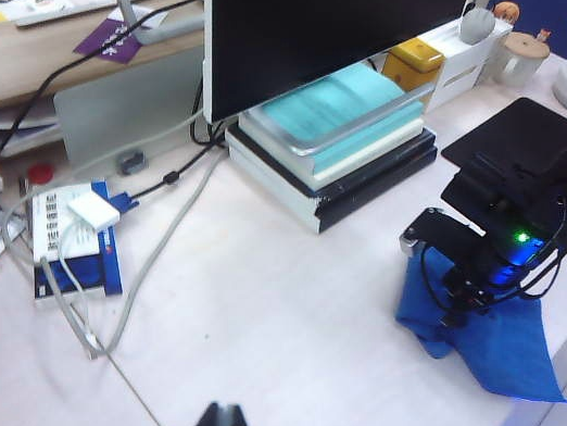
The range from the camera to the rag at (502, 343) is 58.3 cm.
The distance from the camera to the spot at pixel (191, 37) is 78.7 cm.
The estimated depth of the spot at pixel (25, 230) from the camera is 65.7 cm.
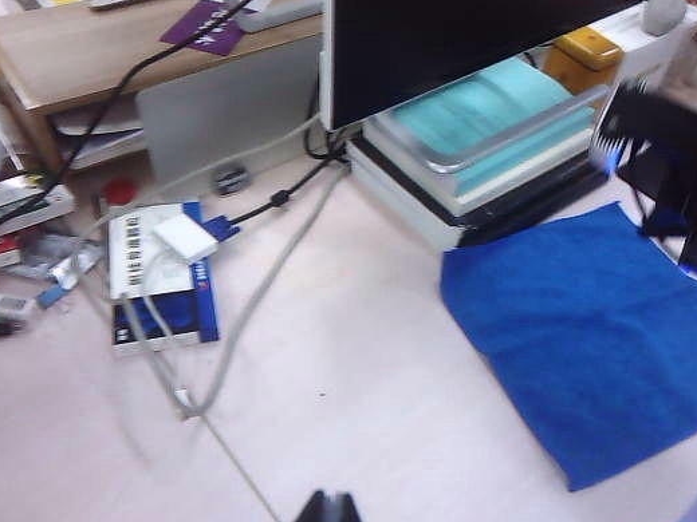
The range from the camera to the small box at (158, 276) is 65.2 cm.
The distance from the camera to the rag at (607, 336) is 65.3 cm.
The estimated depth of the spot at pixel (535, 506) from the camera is 52.8 cm.
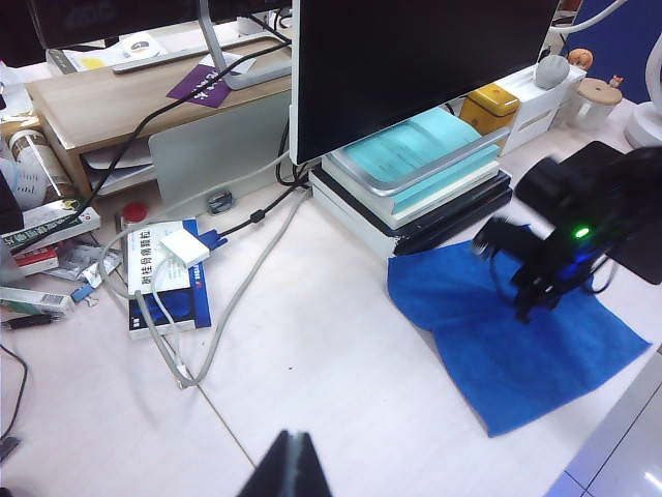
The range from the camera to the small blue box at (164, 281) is 63.5 cm.
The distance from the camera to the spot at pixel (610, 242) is 48.1 cm.
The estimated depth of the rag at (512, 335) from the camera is 65.1 cm.
